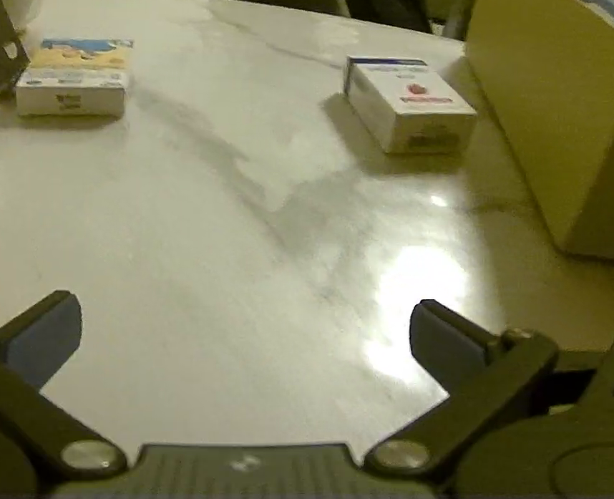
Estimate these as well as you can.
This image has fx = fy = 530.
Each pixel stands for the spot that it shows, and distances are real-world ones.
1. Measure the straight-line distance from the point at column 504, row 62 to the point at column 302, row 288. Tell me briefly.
Approximately 250 mm.
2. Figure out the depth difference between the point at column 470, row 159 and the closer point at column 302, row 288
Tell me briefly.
It's 101 mm farther away.
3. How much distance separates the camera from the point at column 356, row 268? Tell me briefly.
About 233 mm from the camera.
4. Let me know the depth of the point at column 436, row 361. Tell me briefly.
122 mm from the camera.
